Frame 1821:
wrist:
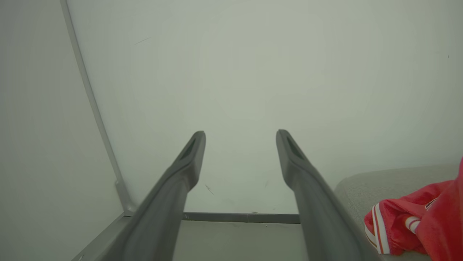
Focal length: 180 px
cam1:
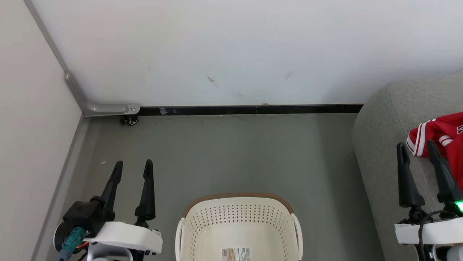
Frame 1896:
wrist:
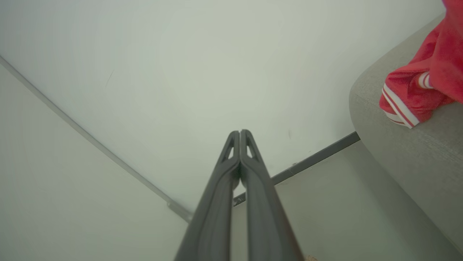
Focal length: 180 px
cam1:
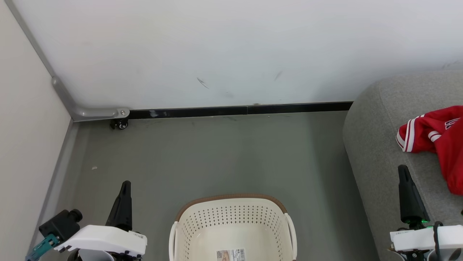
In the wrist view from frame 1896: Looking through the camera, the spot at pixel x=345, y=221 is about 0.559 m away.
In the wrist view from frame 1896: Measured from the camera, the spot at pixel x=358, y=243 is 0.494 m away.
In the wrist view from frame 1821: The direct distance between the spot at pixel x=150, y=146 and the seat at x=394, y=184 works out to 0.876 m.
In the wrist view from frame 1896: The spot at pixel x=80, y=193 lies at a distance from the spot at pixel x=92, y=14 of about 0.683 m.
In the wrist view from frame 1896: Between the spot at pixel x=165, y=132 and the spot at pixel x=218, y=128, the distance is 0.236 m.
